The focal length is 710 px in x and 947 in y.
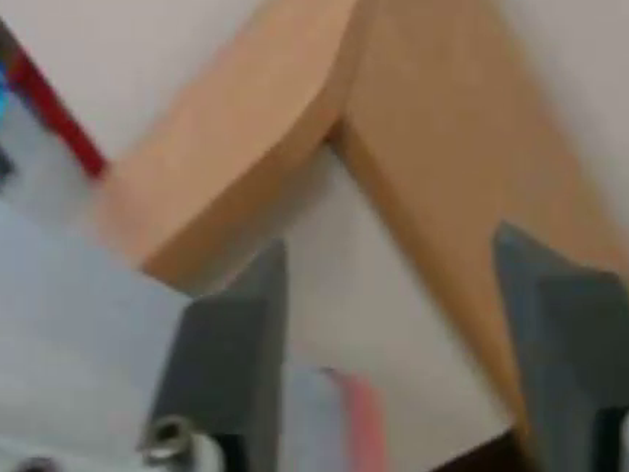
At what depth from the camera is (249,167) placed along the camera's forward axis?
309 millimetres

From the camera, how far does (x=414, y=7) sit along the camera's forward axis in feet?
1.386

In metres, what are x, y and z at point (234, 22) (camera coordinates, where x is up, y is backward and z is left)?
(0.156, -0.690, 0.077)

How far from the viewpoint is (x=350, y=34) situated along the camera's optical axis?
340 mm

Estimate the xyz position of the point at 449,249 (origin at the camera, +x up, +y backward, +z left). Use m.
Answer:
(-0.004, -0.333, -0.064)

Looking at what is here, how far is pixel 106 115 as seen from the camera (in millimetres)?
769

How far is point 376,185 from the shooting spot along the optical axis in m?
0.312

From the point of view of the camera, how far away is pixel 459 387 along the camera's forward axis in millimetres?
360

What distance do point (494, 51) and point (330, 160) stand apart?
0.266m

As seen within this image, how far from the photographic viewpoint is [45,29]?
739 mm

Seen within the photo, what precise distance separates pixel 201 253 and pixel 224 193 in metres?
0.033

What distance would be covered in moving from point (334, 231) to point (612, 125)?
436 mm

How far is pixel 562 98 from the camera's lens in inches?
25.76

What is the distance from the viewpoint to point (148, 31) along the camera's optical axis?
2.346ft

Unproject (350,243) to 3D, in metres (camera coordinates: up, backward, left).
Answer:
(-0.002, -0.329, -0.017)
